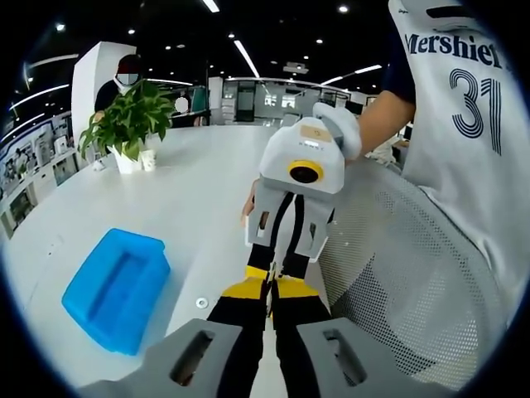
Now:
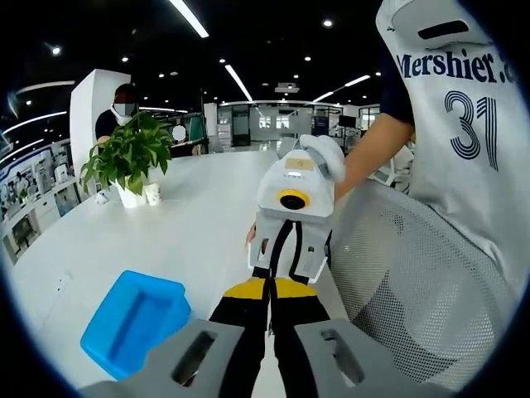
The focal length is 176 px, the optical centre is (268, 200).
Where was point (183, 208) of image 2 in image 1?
[177, 174]
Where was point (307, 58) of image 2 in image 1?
[319, 41]
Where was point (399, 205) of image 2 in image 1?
[392, 186]
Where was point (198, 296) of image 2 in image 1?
[181, 259]
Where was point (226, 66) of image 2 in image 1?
[235, 42]
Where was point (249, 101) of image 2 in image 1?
[256, 78]
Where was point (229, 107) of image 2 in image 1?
[235, 82]
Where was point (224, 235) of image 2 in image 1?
[212, 201]
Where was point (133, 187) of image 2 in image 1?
[129, 153]
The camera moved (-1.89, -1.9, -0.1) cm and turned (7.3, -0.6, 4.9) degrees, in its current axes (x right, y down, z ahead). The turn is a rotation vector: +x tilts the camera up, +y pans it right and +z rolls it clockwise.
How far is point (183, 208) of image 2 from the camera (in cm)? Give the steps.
Match in image 1: (177, 174)
Lens distortion: too large to triangulate
Estimated depth ≈ 51.9 cm
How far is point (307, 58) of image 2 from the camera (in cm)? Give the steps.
Match in image 1: (319, 41)
Lens distortion: too large to triangulate
Estimated depth ≈ 285.0 cm
